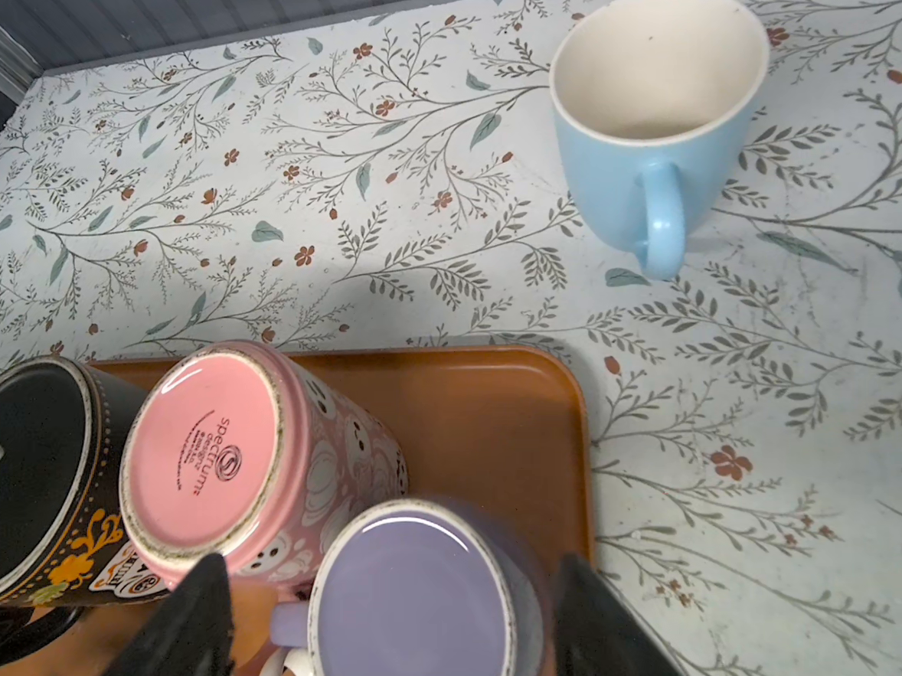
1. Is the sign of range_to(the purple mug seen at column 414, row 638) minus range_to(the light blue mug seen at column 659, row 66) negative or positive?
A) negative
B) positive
A) negative
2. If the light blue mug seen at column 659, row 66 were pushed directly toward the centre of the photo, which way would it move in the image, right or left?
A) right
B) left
B) left
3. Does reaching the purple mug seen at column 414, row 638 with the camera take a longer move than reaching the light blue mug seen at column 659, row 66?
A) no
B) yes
A) no
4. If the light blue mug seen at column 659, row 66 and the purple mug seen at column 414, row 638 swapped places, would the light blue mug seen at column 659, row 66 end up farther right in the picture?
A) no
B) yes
A) no
